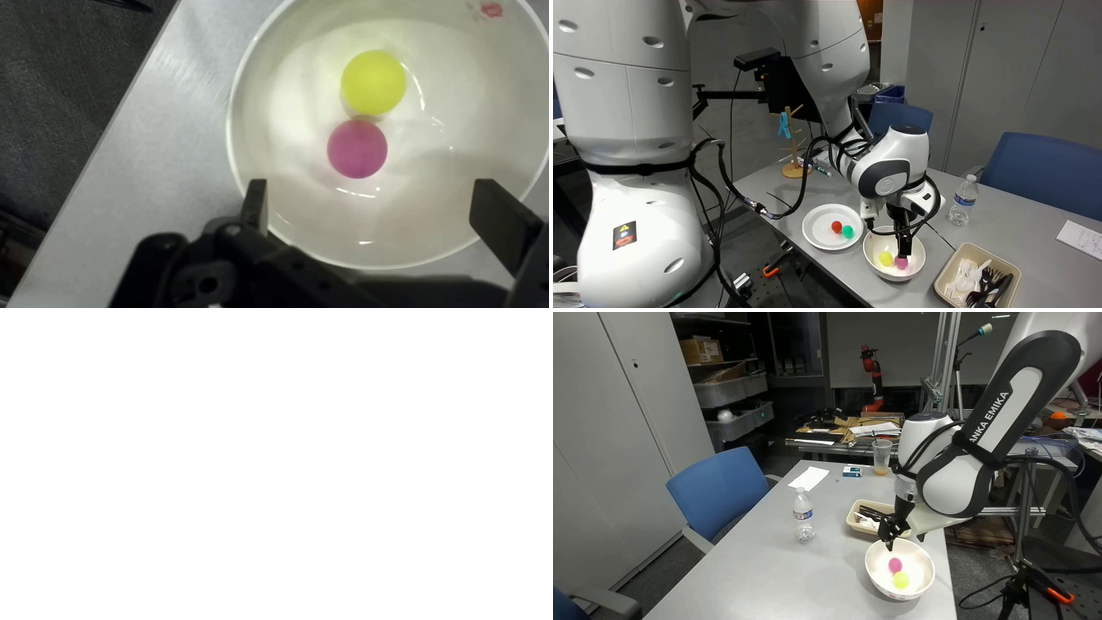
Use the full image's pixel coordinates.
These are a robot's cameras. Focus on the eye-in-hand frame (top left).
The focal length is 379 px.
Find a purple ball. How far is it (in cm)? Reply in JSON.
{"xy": [358, 149], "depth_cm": 24.6}
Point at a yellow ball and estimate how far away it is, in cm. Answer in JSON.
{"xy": [372, 82], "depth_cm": 22.3}
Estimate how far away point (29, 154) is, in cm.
114.2
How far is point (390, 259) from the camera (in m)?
0.235
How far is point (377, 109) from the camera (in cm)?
23.1
